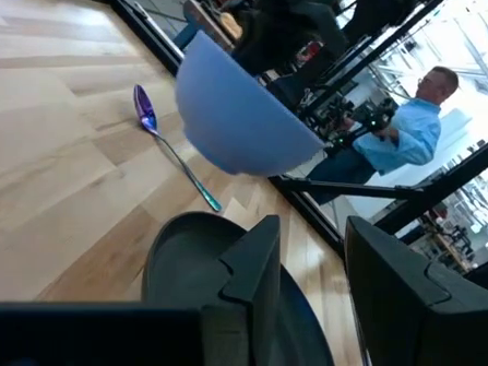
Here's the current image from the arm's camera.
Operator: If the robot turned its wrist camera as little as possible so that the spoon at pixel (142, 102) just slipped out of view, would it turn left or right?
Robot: right
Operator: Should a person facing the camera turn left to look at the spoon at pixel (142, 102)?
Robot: no
